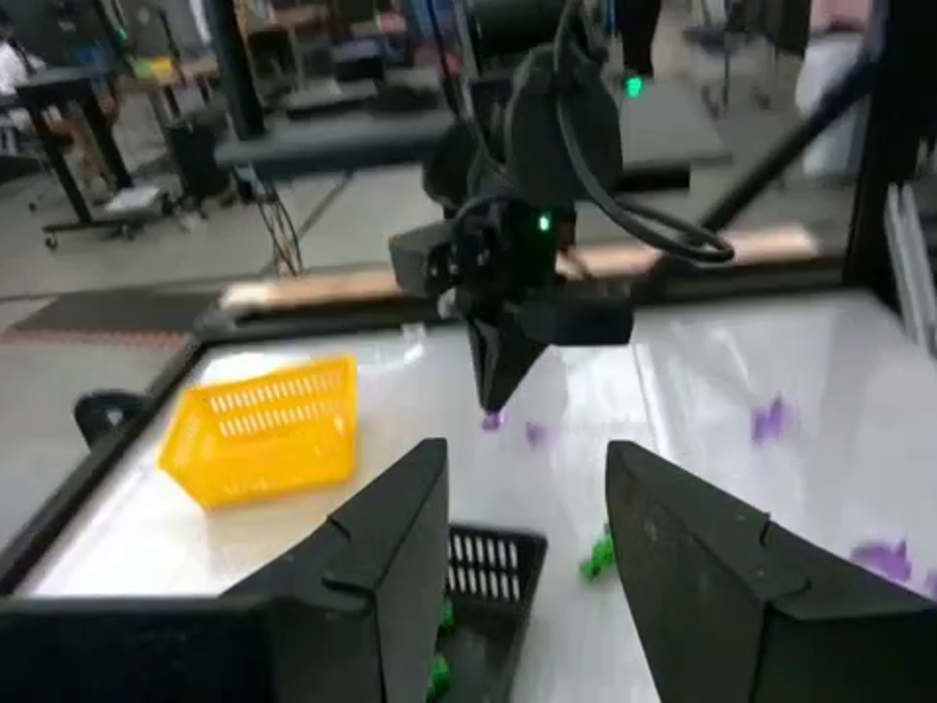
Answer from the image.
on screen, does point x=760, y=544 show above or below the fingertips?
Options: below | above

below

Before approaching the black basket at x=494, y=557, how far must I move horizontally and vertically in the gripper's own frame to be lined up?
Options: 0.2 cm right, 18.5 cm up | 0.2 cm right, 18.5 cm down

0.2 cm right, 18.5 cm down

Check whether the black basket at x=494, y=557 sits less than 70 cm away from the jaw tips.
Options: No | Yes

Yes

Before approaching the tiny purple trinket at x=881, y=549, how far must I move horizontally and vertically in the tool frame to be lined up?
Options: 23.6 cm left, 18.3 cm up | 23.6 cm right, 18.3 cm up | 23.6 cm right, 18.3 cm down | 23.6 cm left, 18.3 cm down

23.6 cm right, 18.3 cm down

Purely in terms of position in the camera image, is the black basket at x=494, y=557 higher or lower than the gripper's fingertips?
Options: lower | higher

lower

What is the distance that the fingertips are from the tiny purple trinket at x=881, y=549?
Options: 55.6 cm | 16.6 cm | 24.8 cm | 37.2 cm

37.2 cm

